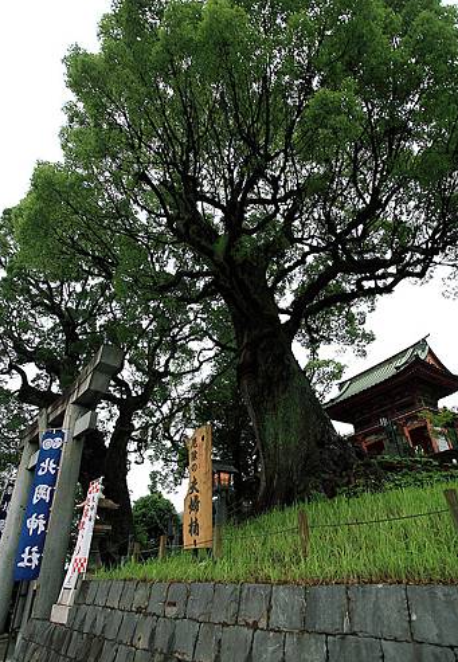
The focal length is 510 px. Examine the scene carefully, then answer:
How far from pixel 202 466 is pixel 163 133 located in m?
3.69

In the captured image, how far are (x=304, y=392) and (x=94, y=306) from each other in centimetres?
591

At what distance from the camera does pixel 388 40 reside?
16.9 feet

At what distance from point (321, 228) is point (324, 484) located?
316cm

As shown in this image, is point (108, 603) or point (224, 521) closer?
point (108, 603)

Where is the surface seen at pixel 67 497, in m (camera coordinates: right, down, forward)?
(-2.03, 2.10, 6.36)

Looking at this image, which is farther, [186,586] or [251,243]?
[251,243]

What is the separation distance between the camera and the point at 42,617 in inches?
219

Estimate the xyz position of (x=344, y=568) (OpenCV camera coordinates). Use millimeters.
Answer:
(572, 1179, 2544)

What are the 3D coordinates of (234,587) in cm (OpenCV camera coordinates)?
(3, 150, 298)

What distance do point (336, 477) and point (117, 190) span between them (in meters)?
4.50

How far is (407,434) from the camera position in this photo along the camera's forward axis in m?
9.52

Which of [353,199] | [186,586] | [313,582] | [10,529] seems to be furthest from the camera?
[10,529]

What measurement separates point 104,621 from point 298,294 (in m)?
5.28

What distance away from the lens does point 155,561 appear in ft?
15.3

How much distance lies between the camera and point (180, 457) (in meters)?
12.6

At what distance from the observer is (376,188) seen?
5.93 m

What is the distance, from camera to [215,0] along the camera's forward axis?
442 cm

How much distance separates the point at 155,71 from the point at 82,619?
532cm

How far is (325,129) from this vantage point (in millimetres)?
4866

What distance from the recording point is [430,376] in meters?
9.55

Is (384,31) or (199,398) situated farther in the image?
(199,398)

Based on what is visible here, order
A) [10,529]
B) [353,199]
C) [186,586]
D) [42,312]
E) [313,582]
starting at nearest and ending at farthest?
[313,582]
[186,586]
[353,199]
[10,529]
[42,312]
